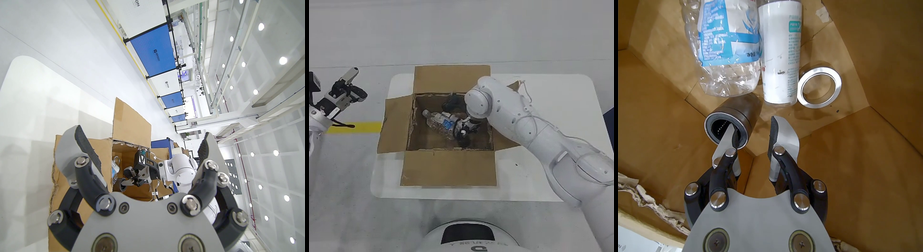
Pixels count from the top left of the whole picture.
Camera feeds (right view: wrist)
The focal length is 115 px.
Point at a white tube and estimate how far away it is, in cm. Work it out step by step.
Location: (781, 54)
Edge pixels: (761, 52), (800, 52)
Span in the image = 800 − 761 = 39 px
Actual span ≈ 3.6 cm
Depth = focal length × actual span / span in the image = 115 × 3.6 / 39 = 10.6 cm
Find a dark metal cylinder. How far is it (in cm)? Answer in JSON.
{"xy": [741, 110], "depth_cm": 12.7}
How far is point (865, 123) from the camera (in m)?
0.136
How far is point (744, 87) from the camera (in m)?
0.110
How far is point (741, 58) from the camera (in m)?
0.092
